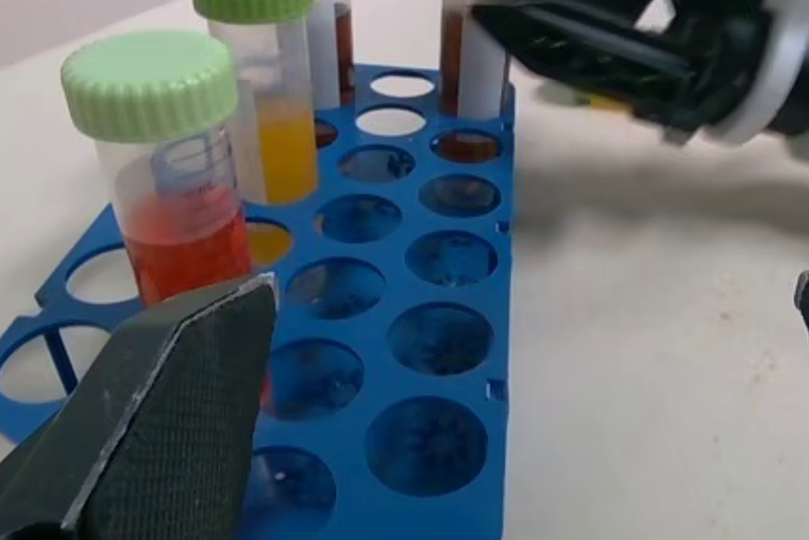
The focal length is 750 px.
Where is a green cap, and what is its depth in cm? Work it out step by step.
Pixel: (137, 88)
Edge pixels: (68, 103), (232, 70)
Apparent span = √((232 − 68)² + (103 − 70)²) = 167 px
Actual span ≈ 3.3 cm
Distance from the camera = focal length × actual span / apparent span = 750 × 3.3 / 167 = 14.8 cm
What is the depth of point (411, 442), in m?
0.18
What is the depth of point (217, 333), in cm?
8.1
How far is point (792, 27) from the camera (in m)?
0.26
